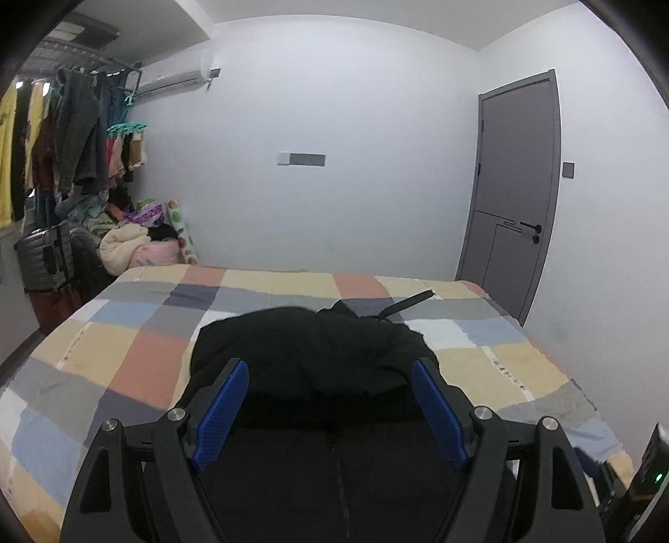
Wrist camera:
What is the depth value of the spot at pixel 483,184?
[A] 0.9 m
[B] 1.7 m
B
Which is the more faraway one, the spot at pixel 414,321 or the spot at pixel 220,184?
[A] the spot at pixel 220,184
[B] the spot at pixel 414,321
A
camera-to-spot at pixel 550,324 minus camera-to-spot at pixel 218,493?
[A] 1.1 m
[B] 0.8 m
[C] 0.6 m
B
